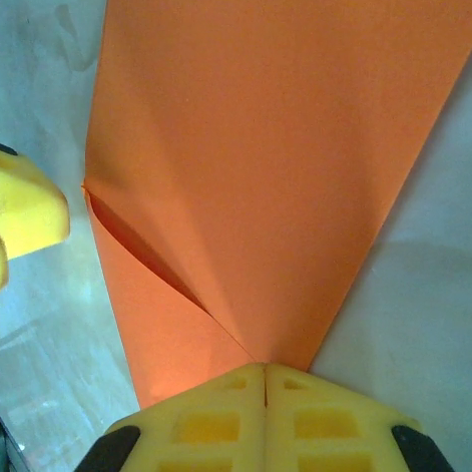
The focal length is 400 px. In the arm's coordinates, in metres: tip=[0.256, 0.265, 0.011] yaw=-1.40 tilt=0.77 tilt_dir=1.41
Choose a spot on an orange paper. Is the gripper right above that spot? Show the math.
Orange paper: pixel (263, 120)
Spot straight below the gripper: (269, 381)
Error right in the picture ~ 0.000 m
Error up in the picture ~ 0.060 m
Picture right, in the arm's axes = (cos(yaw), sin(yaw)) = (cos(-1.40), sin(-1.40)) = (0.170, -0.985)
Picture up, in the arm's axes = (-sin(yaw), cos(yaw)) = (0.985, 0.170)
Move = error right * picture right + error up * picture up = 0.000 * (0.170, -0.985) + 0.060 * (0.985, 0.170) = (0.059, 0.010) m
Goal = tip + move = (0.256, 0.265) + (0.059, 0.010) = (0.315, 0.275) m
Distance to move = sqrt(0.059**2 + 0.010**2) = 0.060 m
Lined up (within 0.02 m)? 0.060 >= 0.02, so no
